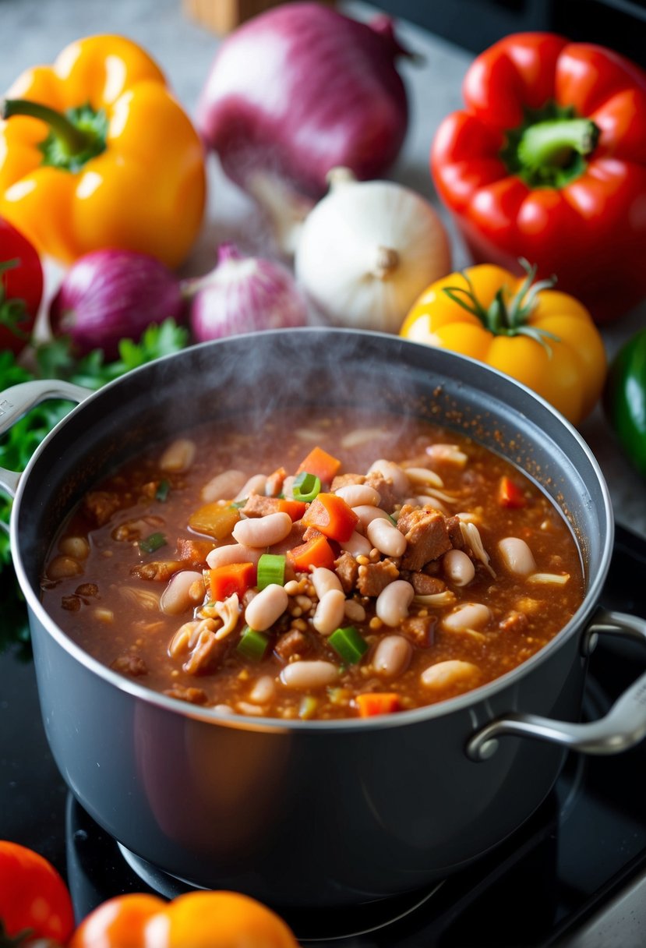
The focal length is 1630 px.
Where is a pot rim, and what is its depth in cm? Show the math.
Position in the image: (322, 725)
Endpoints: (29, 606), (606, 574)
Size in the image = sqrt((606 - 29)**2 + (606 - 574)**2) = 578 px
Actual size ~ 18.3 cm
Distance = focal length * actual size / size in the image = 1630 * 18.3 / 578 = 51.6 cm
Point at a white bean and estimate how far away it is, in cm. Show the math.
Position in the image: (262, 530)
Endpoints: (233, 535), (291, 525)
Size in the image = sqrt((291 - 233)**2 + (535 - 525)**2) = 59 px
Actual size ~ 2.2 cm
Distance = focal length * actual size / size in the image = 1630 * 2.2 / 59 = 60.8 cm
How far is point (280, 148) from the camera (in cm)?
91.8
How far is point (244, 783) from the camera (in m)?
0.525
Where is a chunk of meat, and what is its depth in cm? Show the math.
Position in the image: (423, 535)
Endpoints: (418, 571), (425, 506)
Size in the image = sqrt((425 - 418)**2 + (571 - 506)**2) = 65 px
Actual size ~ 2.5 cm
Distance = focal length * actual size / size in the image = 1630 * 2.5 / 65 = 62.7 cm
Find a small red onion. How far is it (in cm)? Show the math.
Position in the image: (113, 299)
Endpoints: (51, 320), (177, 277)
Size in the image = sqrt((177 - 51)**2 + (320 - 277)**2) = 133 px
Actual size ~ 6.6 cm
Distance = focal length * actual size / size in the image = 1630 * 6.6 / 133 = 80.9 cm
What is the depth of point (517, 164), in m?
0.856
